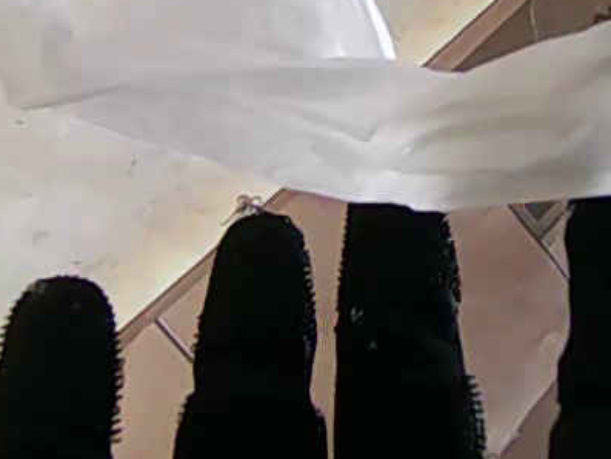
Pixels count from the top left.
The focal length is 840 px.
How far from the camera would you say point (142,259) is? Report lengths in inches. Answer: Looking through the camera, point (142,259) is about 20.7 inches away.
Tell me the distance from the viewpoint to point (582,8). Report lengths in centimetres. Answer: The camera is separated from point (582,8) by 66.2 centimetres.
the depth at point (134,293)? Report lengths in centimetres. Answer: The distance between the lens and point (134,293) is 52.6 centimetres.
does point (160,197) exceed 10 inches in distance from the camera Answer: yes
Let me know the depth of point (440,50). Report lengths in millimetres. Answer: Measured from the camera, point (440,50) is 597 millimetres away.
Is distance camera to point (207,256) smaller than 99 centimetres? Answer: yes
